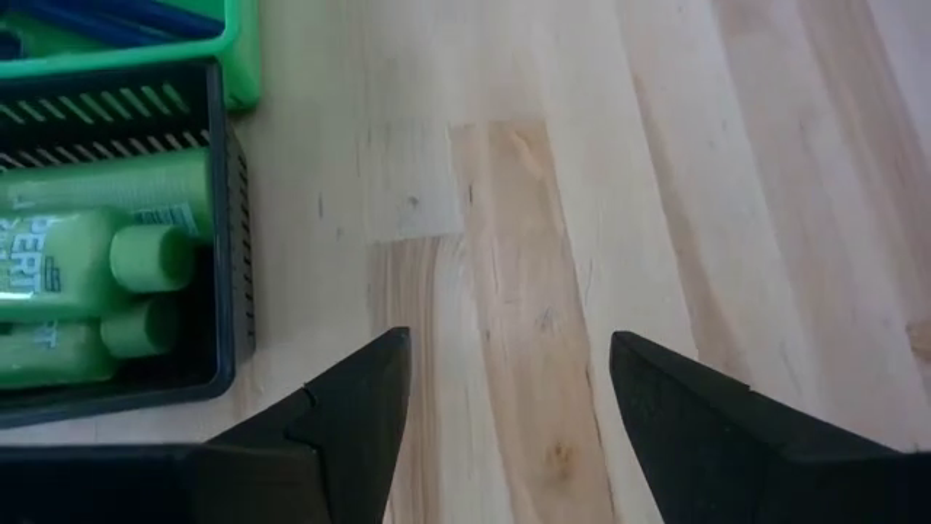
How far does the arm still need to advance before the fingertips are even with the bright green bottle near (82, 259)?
Around 3.8 cm to go.
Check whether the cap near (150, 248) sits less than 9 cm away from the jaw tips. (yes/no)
no
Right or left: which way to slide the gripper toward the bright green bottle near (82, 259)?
Left, as far as I can tell.
